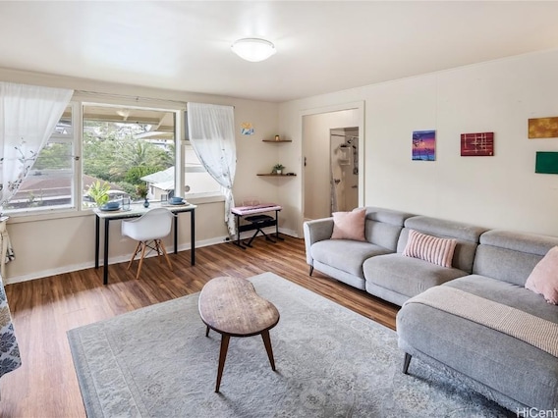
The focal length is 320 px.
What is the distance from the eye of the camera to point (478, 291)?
2.43 meters

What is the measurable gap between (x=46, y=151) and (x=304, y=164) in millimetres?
3680

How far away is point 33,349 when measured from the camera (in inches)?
97.2

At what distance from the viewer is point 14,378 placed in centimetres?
214

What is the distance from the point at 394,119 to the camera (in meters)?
4.10

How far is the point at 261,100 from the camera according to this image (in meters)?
5.68

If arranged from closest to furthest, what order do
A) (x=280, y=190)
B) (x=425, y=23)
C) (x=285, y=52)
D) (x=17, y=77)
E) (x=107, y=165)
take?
(x=425, y=23)
(x=285, y=52)
(x=17, y=77)
(x=107, y=165)
(x=280, y=190)

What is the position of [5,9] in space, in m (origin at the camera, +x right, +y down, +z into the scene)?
(-1.82, -1.33, 2.18)

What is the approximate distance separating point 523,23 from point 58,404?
13.0 feet

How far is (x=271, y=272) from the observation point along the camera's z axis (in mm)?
4126

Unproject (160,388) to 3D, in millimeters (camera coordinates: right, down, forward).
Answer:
(-739, 1120, 2035)

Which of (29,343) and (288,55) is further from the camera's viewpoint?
(288,55)

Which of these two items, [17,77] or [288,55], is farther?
[17,77]

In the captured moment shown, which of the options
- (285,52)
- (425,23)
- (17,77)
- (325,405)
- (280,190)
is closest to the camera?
(325,405)

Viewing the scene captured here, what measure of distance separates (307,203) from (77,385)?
481 cm

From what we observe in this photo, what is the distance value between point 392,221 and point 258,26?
8.18 feet

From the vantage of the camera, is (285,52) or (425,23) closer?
(425,23)

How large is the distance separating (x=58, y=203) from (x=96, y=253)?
80 centimetres

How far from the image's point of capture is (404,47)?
9.35 ft

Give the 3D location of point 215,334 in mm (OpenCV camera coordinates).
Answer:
(-517, 1023, 2655)

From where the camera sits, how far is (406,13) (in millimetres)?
2175

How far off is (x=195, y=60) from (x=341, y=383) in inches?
123

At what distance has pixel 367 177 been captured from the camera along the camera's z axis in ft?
14.8
